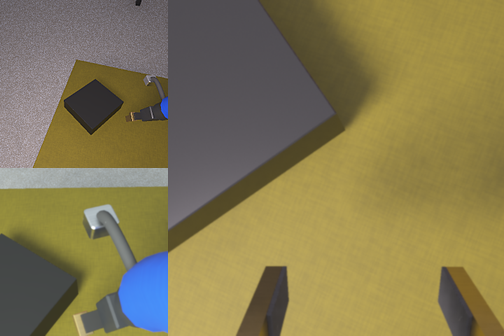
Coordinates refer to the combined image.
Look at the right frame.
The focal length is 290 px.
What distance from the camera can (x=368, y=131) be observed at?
23.1 centimetres

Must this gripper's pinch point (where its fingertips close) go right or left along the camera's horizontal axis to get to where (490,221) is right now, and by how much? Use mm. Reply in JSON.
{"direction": "right", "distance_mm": 103}

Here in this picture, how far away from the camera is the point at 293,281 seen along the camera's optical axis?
232 mm

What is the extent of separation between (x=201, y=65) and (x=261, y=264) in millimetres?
156

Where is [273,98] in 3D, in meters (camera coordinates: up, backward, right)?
(0.044, -0.183, -0.040)

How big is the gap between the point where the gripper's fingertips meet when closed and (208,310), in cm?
16.3

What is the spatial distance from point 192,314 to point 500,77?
315 millimetres

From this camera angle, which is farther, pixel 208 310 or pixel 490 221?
pixel 208 310

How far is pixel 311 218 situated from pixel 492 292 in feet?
0.484

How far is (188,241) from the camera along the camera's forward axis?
246 mm

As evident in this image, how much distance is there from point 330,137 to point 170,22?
135mm

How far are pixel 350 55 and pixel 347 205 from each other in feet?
0.407

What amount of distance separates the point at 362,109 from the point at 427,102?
0.172ft

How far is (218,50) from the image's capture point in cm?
19.0

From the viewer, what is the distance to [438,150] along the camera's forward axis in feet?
0.729

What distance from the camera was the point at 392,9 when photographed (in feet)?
0.768

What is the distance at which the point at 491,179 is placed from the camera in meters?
0.216

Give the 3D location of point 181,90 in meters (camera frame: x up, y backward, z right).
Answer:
(0.052, -0.192, -0.103)

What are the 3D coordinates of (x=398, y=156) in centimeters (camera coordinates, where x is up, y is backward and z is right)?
(0.9, -22.6, 5.0)

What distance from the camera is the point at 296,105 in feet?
0.592

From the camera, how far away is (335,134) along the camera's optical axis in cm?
22.3
